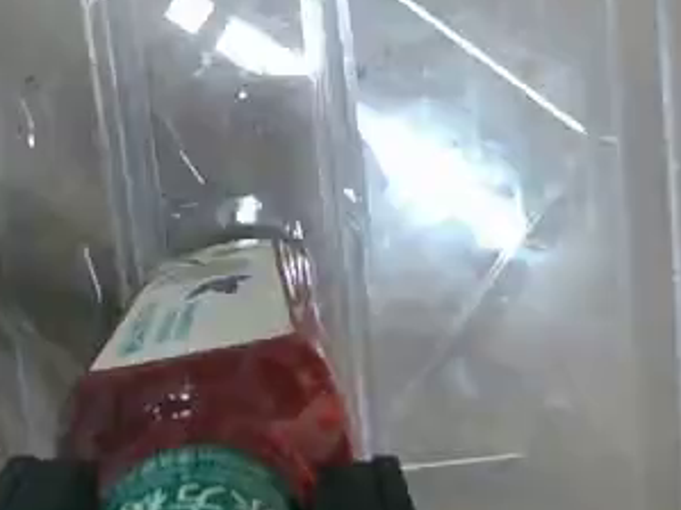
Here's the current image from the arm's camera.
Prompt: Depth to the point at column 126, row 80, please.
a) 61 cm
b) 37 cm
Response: b) 37 cm

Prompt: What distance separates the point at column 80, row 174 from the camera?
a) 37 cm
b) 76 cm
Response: a) 37 cm

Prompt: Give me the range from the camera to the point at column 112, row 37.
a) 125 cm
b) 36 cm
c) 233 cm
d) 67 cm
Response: b) 36 cm

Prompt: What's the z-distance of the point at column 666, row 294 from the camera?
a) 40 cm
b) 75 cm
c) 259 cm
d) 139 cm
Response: a) 40 cm

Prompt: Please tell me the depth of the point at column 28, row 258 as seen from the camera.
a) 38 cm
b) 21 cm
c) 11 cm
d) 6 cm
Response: a) 38 cm

